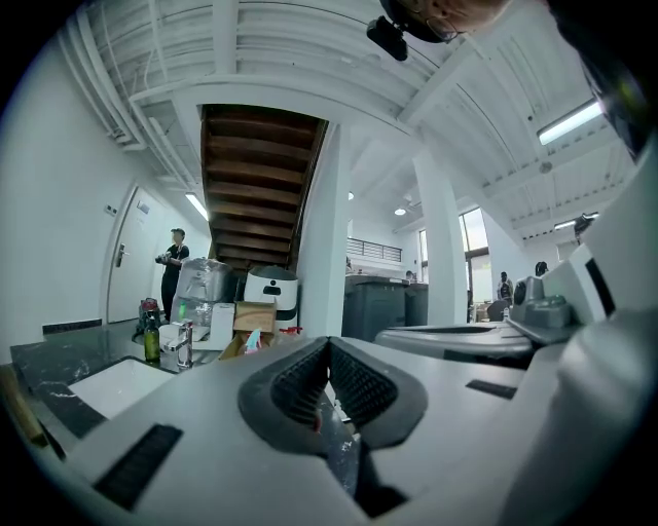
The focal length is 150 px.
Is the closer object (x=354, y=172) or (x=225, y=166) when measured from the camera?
(x=225, y=166)

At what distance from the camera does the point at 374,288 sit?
3.573 ft

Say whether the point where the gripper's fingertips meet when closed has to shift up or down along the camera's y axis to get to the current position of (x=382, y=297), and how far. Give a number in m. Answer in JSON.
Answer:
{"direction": "down", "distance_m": 0.208}

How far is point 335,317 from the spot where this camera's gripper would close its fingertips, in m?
0.79

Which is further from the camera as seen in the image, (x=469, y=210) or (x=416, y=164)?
(x=469, y=210)

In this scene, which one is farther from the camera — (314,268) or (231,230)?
(231,230)

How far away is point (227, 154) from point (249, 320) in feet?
5.75

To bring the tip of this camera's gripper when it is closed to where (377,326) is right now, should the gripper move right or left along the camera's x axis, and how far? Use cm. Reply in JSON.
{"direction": "right", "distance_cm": 34.4}

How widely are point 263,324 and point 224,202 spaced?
1.69 metres

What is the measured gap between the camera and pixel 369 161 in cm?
433.5

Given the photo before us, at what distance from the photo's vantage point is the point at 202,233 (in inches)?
132.91

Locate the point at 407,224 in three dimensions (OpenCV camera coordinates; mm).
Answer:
(3982, -1920, 7252)

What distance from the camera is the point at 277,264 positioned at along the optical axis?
2569mm

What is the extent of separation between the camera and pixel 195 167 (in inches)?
68.70

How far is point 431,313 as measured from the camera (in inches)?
41.86

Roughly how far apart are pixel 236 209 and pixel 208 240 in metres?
2.87

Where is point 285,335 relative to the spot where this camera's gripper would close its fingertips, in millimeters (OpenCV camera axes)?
(-342, 509, 992)

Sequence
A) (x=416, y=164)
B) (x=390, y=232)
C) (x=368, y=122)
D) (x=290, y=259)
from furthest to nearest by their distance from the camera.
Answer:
(x=390, y=232) → (x=290, y=259) → (x=416, y=164) → (x=368, y=122)

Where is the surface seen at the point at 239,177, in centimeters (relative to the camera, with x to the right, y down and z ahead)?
(-107.4, -102.0, 156.9)

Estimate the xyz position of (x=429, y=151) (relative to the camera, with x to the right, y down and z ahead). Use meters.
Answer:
(0.980, -1.087, 1.170)

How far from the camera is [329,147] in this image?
148.2cm

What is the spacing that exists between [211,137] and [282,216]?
4.231ft

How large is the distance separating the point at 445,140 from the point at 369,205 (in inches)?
223.22

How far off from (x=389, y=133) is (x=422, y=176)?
524mm

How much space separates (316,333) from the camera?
100.4cm

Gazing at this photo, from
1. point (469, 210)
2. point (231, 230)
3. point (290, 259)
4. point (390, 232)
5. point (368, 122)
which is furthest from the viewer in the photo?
point (390, 232)

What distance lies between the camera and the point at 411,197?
5.86 metres
